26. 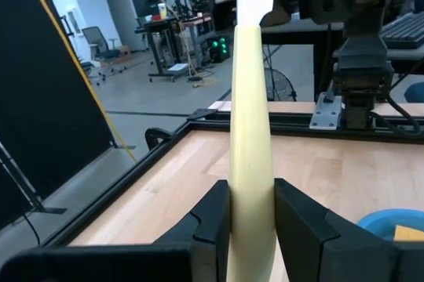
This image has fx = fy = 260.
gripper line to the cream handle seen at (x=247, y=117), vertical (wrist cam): up 2.8 centimeters
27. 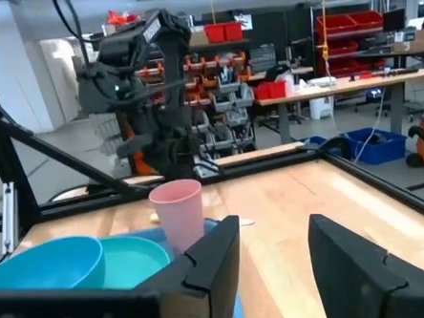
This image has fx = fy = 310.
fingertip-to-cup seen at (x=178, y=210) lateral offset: left 10.7 centimeters
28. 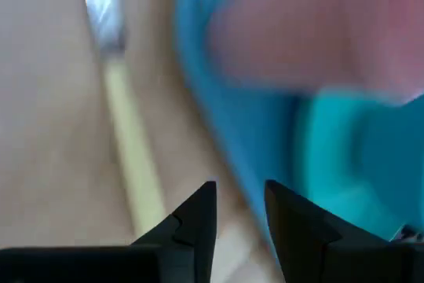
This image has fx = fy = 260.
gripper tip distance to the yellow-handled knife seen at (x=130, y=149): 7.9 centimeters
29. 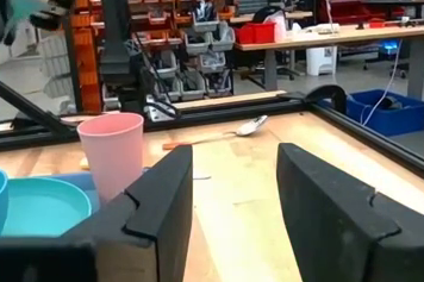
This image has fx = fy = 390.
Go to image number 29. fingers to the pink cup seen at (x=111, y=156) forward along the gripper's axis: 30.6 centimeters
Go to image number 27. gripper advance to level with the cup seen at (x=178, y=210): 31.6 centimeters
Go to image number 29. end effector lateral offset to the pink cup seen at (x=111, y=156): left 11.1 centimeters
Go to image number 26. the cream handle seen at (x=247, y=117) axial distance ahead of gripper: 1.2 centimeters
